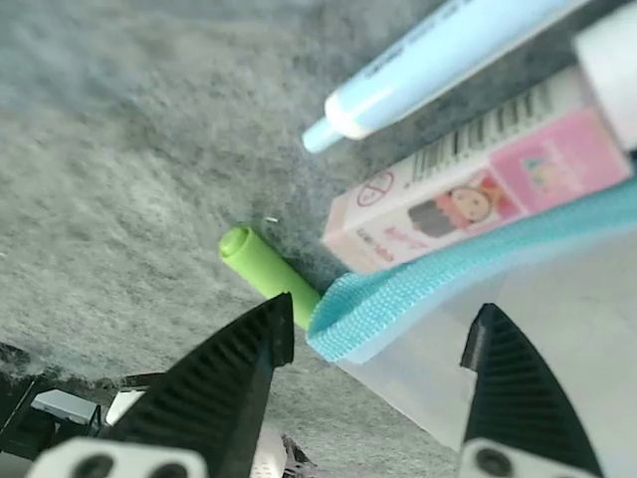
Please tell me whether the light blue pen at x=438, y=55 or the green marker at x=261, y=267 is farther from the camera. the green marker
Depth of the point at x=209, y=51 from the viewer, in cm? 8.5 centimeters
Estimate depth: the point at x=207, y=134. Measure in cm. 10.0 centimeters
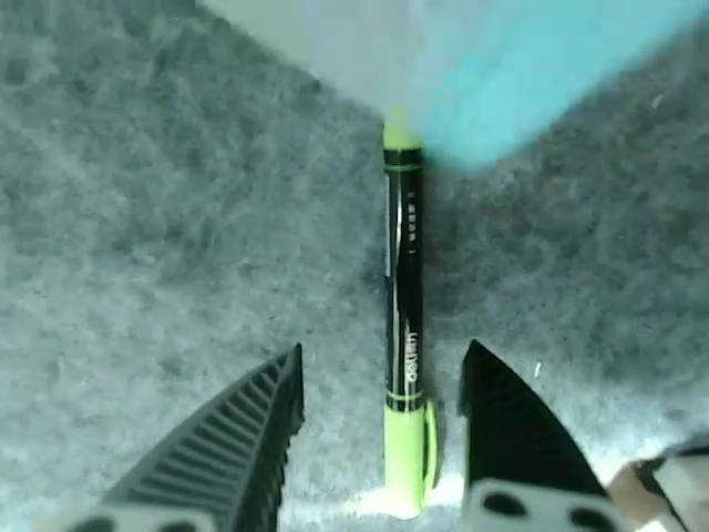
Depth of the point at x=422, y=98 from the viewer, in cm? 12.8 centimeters
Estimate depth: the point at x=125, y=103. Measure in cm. 13.3 centimeters
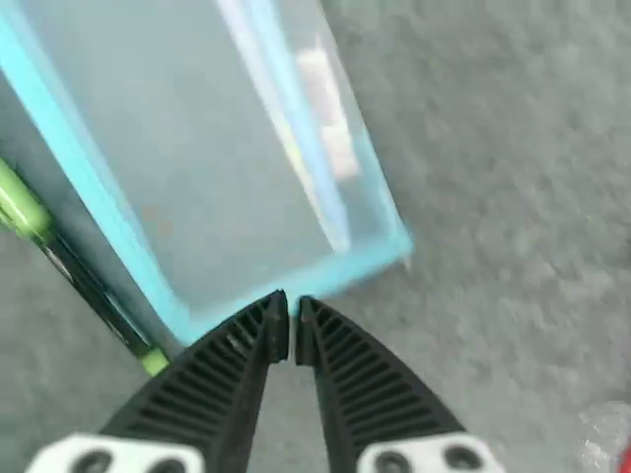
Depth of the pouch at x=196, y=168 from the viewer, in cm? 20.4 centimeters
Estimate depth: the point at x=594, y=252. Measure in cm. 28.1 centimeters
